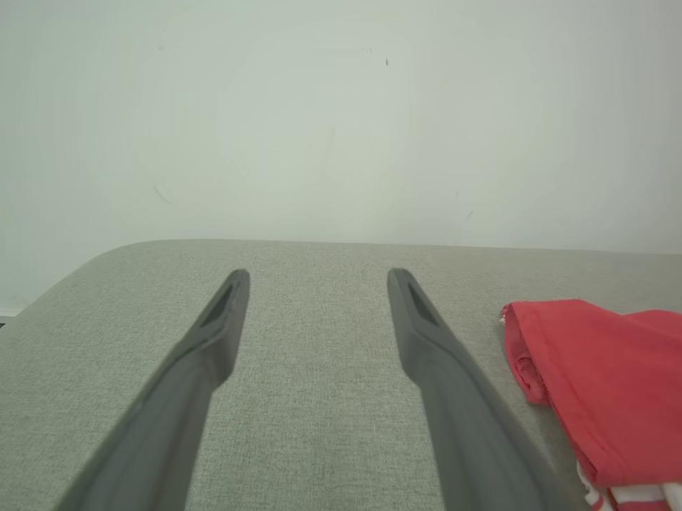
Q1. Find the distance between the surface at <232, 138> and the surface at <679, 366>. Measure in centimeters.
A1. 63.0 centimeters or so.

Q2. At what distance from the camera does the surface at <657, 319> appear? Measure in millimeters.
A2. Approximately 295 millimeters.

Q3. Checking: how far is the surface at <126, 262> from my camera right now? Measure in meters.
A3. Maybe 0.434 meters.

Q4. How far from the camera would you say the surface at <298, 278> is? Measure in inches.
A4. 15.3 inches or so.

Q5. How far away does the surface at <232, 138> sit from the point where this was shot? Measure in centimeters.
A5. Around 60.4 centimeters.

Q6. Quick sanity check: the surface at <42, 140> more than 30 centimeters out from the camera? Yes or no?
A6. Yes

